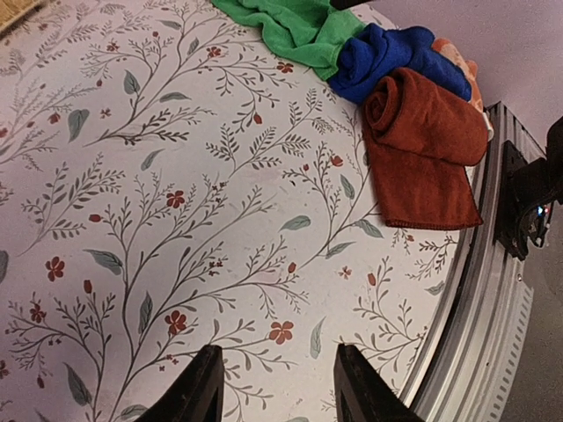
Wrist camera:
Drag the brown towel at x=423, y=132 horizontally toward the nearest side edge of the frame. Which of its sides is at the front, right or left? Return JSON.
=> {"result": "right"}
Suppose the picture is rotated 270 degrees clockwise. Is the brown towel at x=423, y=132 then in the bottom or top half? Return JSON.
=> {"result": "top"}
